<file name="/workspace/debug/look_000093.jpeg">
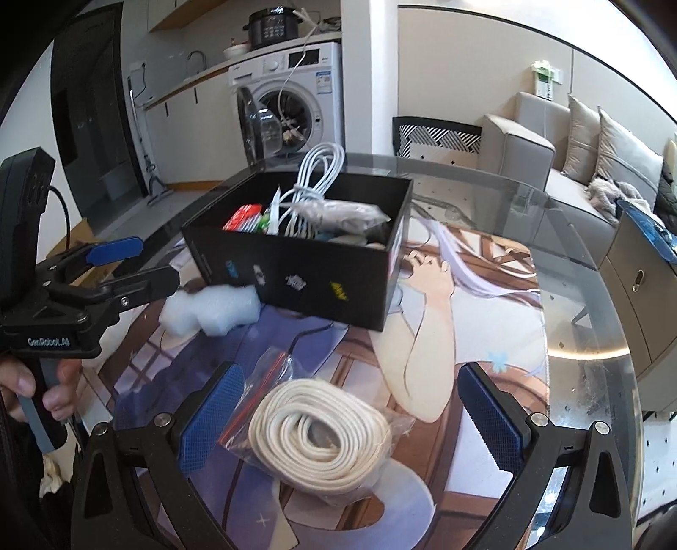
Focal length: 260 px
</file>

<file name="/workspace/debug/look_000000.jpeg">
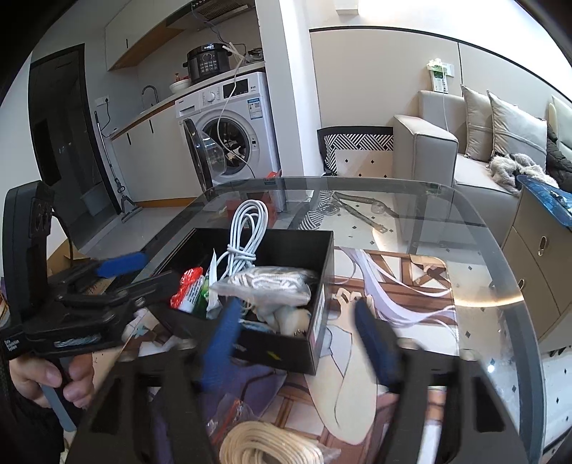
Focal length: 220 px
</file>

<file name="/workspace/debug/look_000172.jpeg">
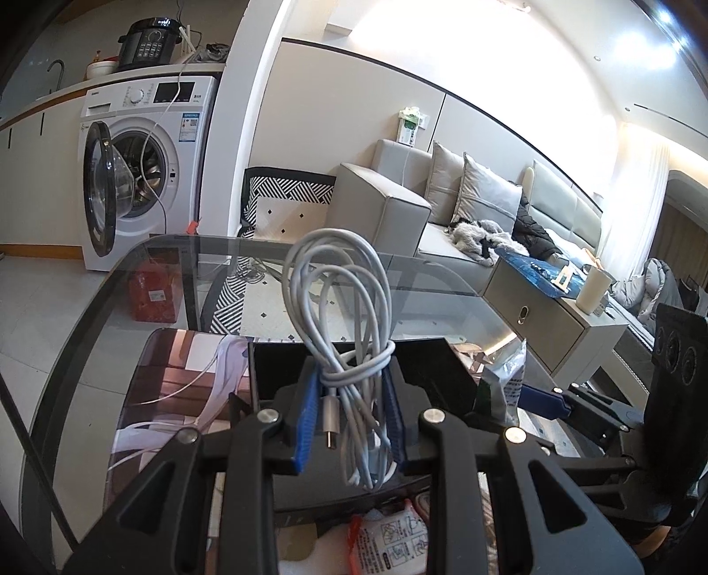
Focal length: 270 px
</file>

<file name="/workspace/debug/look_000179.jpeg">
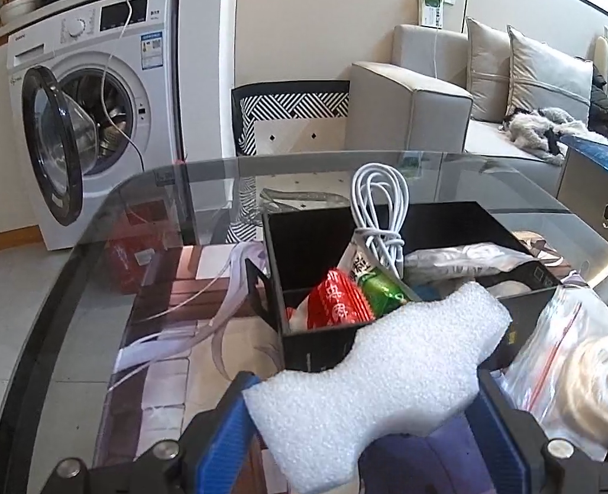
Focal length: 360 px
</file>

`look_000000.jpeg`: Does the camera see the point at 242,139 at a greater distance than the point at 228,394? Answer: Yes.
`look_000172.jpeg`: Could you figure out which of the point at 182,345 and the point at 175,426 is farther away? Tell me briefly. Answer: That would be the point at 182,345.
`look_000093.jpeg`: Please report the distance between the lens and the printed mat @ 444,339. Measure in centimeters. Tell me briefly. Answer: It's 18.4 centimeters away.
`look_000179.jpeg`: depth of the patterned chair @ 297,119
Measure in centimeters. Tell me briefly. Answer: Looks like 161.5 centimeters.
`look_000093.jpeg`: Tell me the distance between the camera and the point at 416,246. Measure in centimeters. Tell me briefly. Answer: The point at 416,246 sits about 26.5 centimeters away.
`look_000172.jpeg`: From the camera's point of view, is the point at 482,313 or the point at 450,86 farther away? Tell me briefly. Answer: The point at 450,86 is further.
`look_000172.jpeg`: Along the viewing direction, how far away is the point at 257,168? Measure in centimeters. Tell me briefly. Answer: 132.0 centimeters or so.
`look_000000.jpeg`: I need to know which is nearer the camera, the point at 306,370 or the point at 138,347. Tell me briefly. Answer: It's the point at 306,370.
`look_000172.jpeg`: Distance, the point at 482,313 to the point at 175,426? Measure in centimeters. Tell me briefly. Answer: About 52.1 centimeters, straight-line.
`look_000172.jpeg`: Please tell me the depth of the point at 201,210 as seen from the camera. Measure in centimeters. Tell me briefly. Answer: 92.0 centimeters or so.
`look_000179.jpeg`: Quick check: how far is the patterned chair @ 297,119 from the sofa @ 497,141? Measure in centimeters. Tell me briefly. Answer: It comes to 89.5 centimeters.
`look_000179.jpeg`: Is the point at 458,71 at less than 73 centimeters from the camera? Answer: No.
